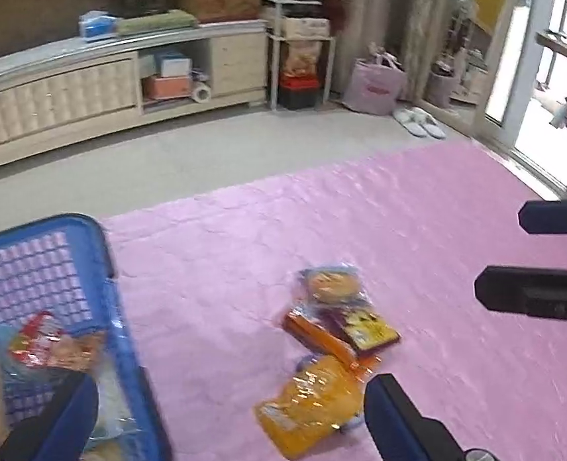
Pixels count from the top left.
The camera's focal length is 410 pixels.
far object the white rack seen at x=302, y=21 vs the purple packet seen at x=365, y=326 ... The white rack
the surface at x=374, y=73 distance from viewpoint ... 180.2 cm
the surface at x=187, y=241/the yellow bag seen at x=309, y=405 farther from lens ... The surface at x=187, y=241
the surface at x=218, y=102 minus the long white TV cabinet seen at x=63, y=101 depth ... 39.2 cm
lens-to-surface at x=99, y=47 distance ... 129.9 cm
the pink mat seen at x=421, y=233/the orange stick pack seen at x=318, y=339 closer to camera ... The orange stick pack
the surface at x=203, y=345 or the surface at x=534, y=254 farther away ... The surface at x=534, y=254
